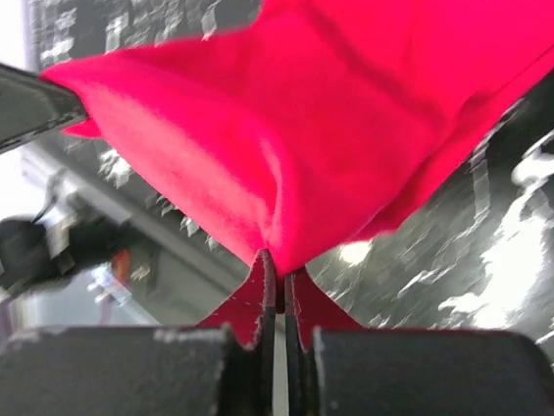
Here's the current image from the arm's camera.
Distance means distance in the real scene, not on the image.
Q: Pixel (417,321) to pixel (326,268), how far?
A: ~0.083 m
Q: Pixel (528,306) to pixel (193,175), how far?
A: ~0.221 m
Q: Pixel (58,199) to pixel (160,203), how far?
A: ~0.256 m
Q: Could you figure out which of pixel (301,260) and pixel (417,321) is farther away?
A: pixel (417,321)
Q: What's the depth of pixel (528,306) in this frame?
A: ~0.237 m
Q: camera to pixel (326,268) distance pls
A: ~0.326 m
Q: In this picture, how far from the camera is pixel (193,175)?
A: ~0.171 m
